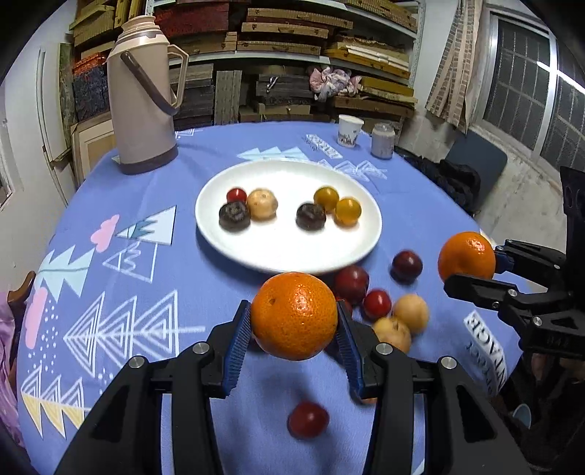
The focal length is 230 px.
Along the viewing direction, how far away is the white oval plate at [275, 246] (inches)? 10.9
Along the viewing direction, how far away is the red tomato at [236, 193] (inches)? 12.0
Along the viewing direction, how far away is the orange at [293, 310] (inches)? 3.9
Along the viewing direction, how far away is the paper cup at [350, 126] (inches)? 21.3
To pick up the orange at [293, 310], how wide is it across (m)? 0.043
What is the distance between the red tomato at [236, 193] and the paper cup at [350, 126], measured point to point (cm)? 42.5
